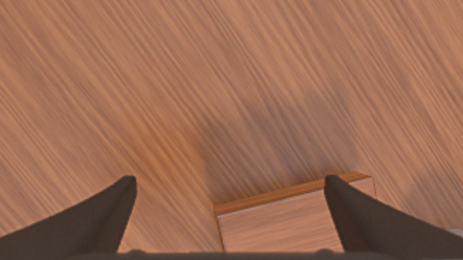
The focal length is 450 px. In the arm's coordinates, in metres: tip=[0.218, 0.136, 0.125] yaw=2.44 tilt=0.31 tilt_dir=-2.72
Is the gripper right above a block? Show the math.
Block: at (284, 219)
Going straight down, the gripper lands at: (204, 156)
Error right in the image ~ 0.040 m
Error up in the image ~ -0.030 m
Image right, in the arm's axes = (cos(yaw), sin(yaw)) = (cos(2.44), sin(2.44)) = (-0.764, 0.645)
Image up, in the arm's axes = (-sin(yaw), cos(yaw)) = (-0.645, -0.764)
Move = error right * image right + error up * image up = 0.040 * (-0.764, 0.645) + (-0.030) * (-0.645, -0.764) = (-0.011, 0.049) m
Target = tip + move = (0.218, 0.136) + (-0.011, 0.049) = (0.207, 0.185) m
Distance to move = sqrt((-0.011)**2 + 0.049**2) = 0.050 m
Lined up (within 0.02 m)? 0.050 >= 0.02, so no
